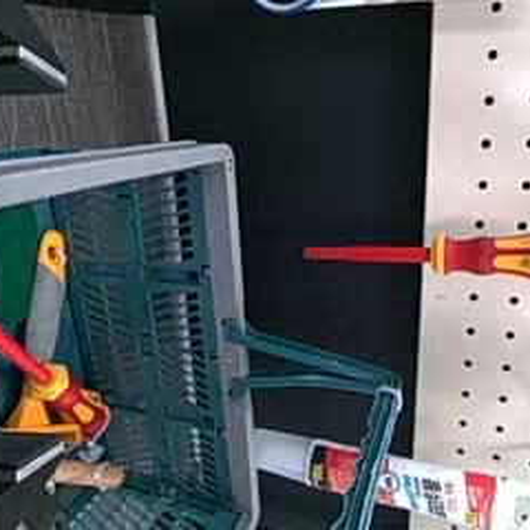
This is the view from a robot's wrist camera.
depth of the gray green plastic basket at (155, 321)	36 cm.
